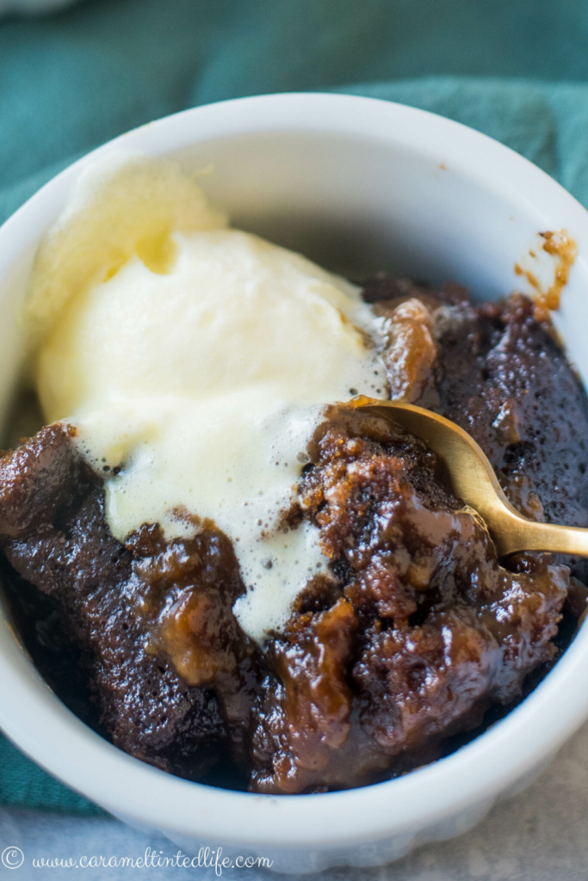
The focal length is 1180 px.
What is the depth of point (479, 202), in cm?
16.7
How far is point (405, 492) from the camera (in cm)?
14.5
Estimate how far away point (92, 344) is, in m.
0.17
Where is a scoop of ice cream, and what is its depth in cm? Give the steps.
Pixel: (207, 386)
Edges: (125, 181), (287, 615)
Size in pixels = sqrt((287 - 125)**2 + (615 - 181)**2) = 463 px
True size ~ 6.3 cm
Depth = focal length * true size / size in pixels = 1180 * 6.3 / 463 = 16.1 cm
